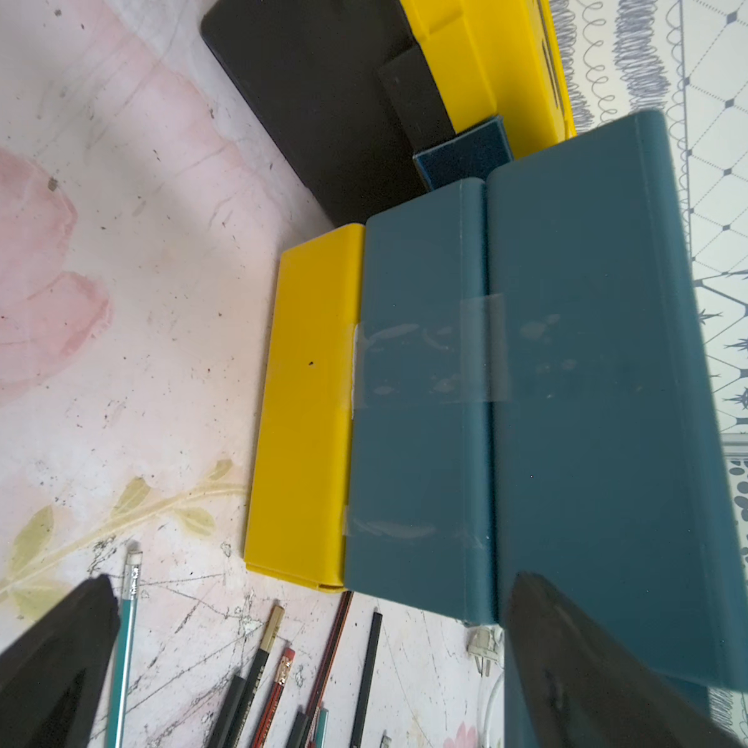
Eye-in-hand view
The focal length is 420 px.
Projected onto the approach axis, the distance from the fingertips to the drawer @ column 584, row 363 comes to 8.7 cm.
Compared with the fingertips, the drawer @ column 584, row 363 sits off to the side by 10.8 cm to the right.
